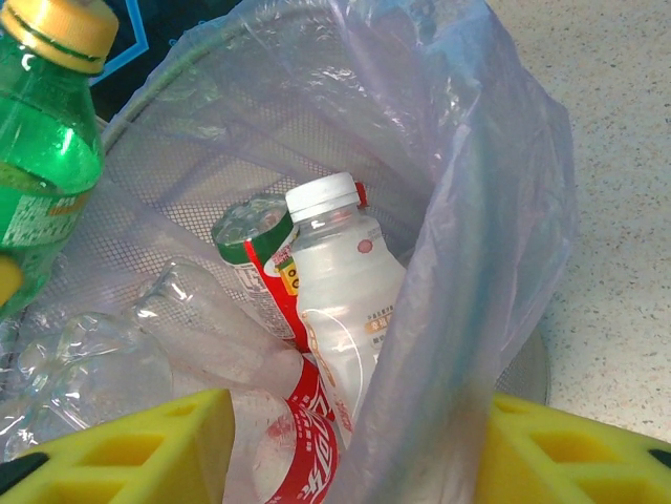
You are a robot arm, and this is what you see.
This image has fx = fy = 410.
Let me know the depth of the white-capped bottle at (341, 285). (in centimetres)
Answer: That's 21.3 cm.
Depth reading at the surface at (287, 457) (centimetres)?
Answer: It's roughly 20.9 cm from the lens.
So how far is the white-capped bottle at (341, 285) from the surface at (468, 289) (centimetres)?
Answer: About 13.7 cm apart.
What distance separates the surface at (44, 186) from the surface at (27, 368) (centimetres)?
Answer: They're about 11.7 cm apart.
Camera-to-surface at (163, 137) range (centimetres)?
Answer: Maybe 25.2 cm.
